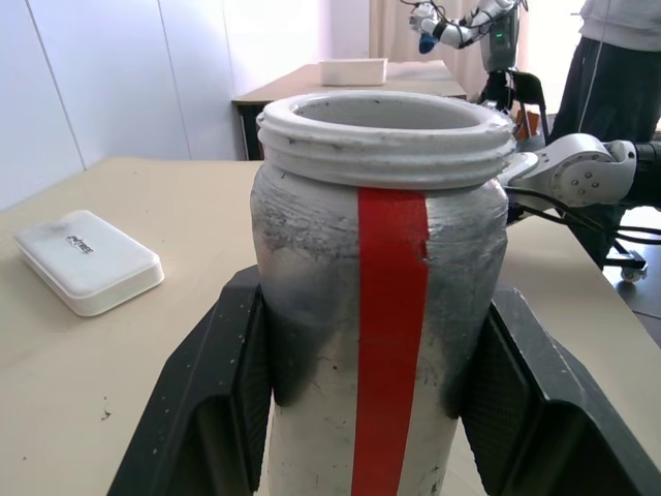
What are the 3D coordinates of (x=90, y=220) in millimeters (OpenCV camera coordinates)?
(-298, -34, 503)

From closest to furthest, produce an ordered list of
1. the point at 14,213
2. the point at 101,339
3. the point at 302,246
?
the point at 302,246 < the point at 101,339 < the point at 14,213

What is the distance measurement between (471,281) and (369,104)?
4.1 centimetres

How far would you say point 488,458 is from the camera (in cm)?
6.9

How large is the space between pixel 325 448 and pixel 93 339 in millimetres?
340

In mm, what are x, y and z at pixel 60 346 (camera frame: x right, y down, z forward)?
(-228, 84, 340)

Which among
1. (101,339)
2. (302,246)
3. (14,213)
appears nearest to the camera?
(302,246)

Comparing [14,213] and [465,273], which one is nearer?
[465,273]

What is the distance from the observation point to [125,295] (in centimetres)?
38.3

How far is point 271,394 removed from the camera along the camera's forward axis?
3.18 inches

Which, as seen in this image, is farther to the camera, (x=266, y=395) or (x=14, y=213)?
(x=14, y=213)

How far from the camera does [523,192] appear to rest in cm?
36.9

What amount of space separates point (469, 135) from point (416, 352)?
0.03 metres

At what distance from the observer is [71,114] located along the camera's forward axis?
2.329ft

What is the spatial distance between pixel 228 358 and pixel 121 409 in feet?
0.89

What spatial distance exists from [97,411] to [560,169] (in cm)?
41.1

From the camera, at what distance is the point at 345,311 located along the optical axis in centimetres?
6.2

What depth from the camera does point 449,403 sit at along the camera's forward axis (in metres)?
0.07

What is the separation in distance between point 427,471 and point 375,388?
29 mm

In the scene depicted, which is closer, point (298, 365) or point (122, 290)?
point (298, 365)

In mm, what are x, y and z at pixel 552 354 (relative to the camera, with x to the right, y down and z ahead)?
(34, 16, 62)

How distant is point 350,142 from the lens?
5.5cm

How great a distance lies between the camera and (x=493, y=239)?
2.46 inches
